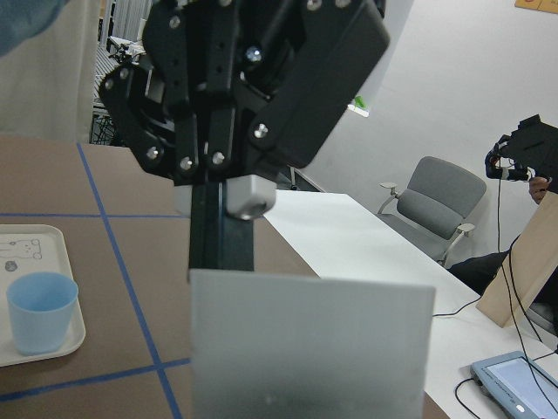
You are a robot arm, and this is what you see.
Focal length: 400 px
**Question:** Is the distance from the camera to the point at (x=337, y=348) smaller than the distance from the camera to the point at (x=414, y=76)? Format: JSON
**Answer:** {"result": true}

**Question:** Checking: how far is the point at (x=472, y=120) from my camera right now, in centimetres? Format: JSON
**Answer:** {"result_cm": 257.9}

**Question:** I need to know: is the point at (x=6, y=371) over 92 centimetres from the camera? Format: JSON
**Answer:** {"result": false}

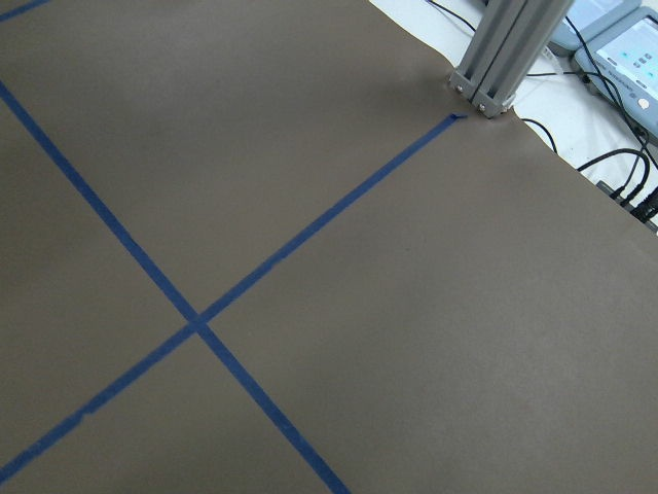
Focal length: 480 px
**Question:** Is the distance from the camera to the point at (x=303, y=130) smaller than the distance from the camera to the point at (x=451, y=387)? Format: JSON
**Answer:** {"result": false}

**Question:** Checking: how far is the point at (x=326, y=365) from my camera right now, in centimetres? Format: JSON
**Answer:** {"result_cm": 38.7}

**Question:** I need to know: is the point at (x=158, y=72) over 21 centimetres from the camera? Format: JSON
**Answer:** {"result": true}

